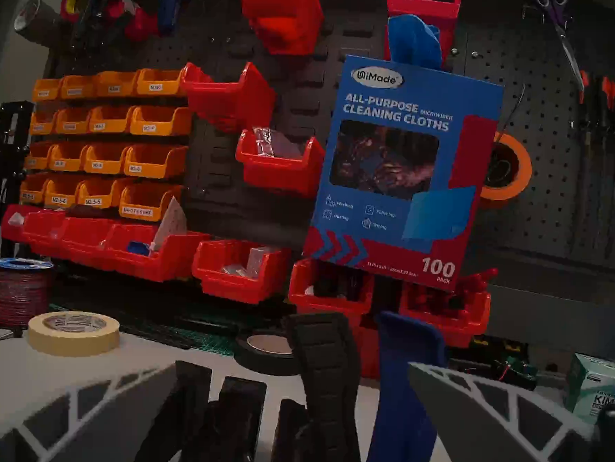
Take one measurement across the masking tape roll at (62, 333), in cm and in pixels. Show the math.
Actual span ≈ 11.0 cm
Endpoints: (27, 332), (119, 335)
Span in the image = √((119 − 27)² + (335 − 332)²) = 92 px
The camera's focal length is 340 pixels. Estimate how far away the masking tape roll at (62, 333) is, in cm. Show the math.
Distance from the camera = focal length × actual span / span in the image = 340 × 11.0 / 92 = 40.7 cm
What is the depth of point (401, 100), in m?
0.354
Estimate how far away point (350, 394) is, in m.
0.134
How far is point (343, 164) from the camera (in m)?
0.379
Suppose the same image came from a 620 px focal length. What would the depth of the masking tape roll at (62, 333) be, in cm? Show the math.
Distance from the camera = focal length × actual span / span in the image = 620 × 11.0 / 92 = 74.1 cm
